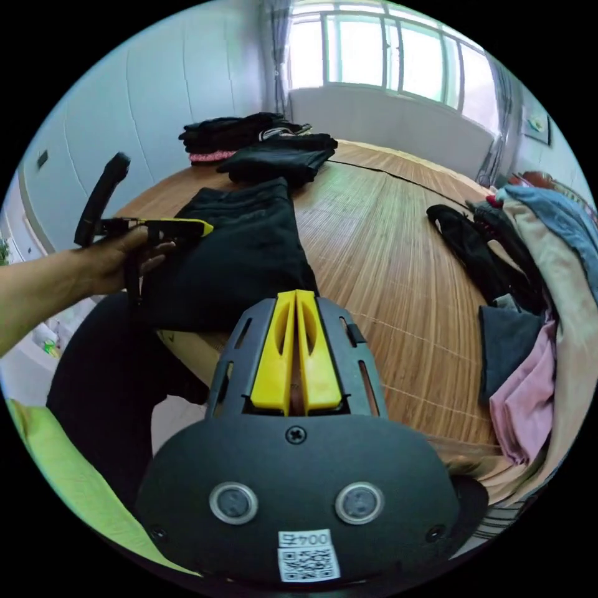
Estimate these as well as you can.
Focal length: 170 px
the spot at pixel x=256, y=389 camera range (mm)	64
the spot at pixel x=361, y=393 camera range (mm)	62
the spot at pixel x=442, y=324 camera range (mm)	196
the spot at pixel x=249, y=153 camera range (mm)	434
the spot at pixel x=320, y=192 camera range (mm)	409
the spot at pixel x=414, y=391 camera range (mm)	154
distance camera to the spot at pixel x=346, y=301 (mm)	222
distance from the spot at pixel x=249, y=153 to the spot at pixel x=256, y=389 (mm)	669
